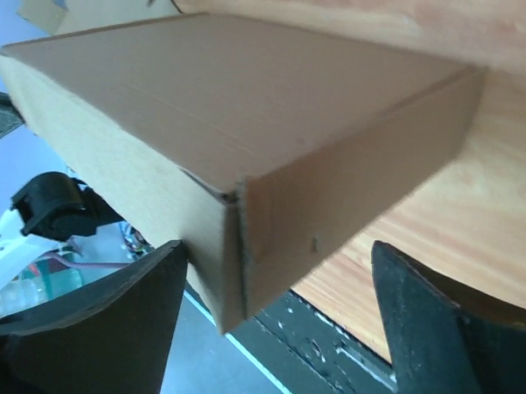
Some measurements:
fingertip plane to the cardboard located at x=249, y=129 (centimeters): 3
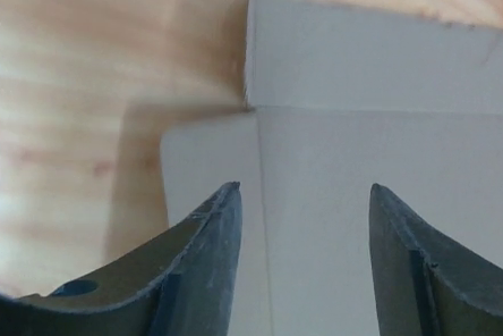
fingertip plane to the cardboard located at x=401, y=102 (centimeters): 13
